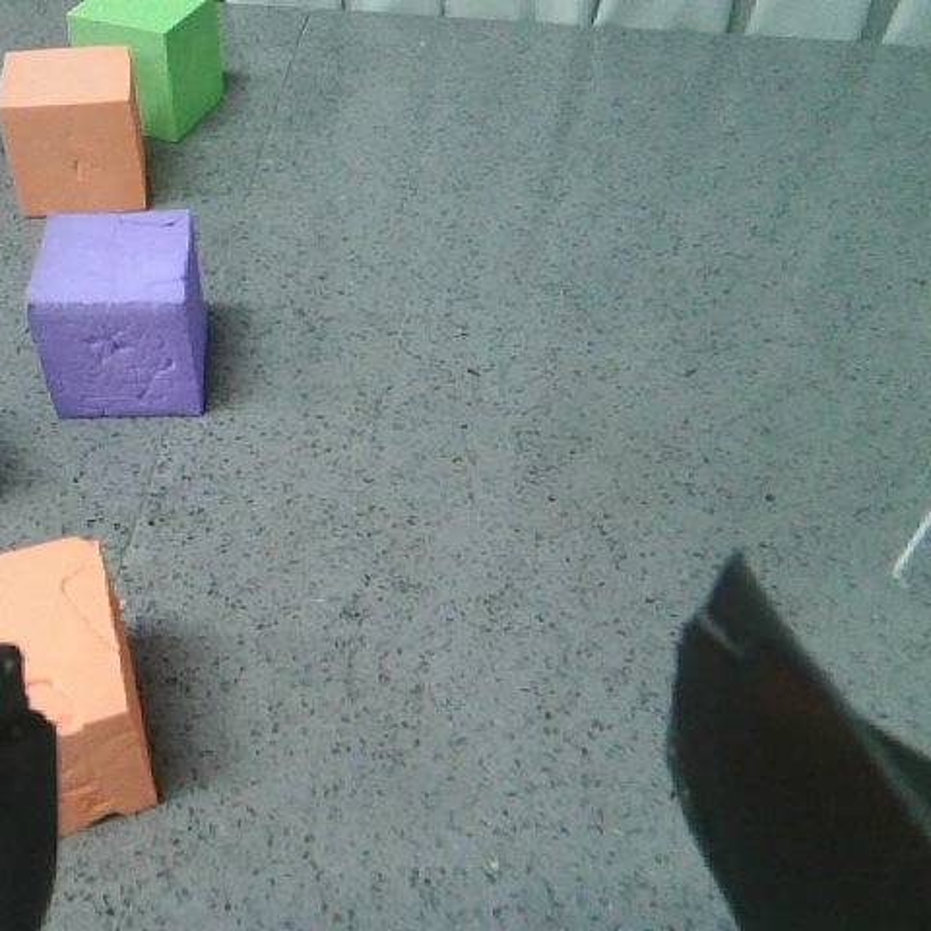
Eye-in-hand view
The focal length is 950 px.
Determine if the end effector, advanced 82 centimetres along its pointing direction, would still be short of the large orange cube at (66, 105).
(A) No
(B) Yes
A

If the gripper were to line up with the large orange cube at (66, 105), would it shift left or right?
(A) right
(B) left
B

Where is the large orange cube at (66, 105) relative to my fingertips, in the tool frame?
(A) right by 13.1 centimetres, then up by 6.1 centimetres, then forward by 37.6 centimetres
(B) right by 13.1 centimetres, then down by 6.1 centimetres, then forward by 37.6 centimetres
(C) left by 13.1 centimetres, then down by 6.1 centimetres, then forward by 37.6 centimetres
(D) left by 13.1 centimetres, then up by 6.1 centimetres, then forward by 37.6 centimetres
D

